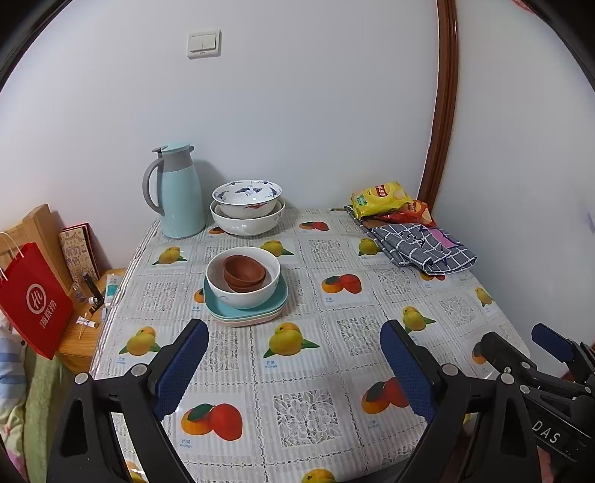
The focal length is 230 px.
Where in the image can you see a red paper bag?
(33,298)

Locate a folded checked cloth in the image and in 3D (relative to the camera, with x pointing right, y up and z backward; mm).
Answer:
[426,245], at (349, -5, -557)

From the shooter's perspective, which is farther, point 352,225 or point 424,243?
point 352,225

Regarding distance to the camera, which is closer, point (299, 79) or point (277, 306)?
point (277, 306)

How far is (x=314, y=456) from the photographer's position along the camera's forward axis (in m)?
0.18

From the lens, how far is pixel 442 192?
0.76m

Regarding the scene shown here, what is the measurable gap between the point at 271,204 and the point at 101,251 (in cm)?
68.0

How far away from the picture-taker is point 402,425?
0.22 m

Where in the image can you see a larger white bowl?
(247, 222)

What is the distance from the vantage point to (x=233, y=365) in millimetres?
289

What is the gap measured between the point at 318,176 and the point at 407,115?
0.40 m

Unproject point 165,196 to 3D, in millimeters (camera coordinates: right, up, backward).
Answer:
(-319, 115, -491)

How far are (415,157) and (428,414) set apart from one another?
89.0 centimetres

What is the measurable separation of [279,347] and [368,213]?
1.577 feet

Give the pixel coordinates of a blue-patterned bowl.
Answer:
(247, 195)

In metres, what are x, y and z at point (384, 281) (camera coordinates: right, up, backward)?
(0.187, -0.084, -0.464)

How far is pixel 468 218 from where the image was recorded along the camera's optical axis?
0.64 metres

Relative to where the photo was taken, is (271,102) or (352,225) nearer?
(271,102)

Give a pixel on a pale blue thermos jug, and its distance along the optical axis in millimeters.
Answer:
[178, 193], 500 millimeters

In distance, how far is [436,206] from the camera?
798 mm

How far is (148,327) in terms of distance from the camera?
1.046 feet

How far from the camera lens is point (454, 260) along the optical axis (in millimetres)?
520
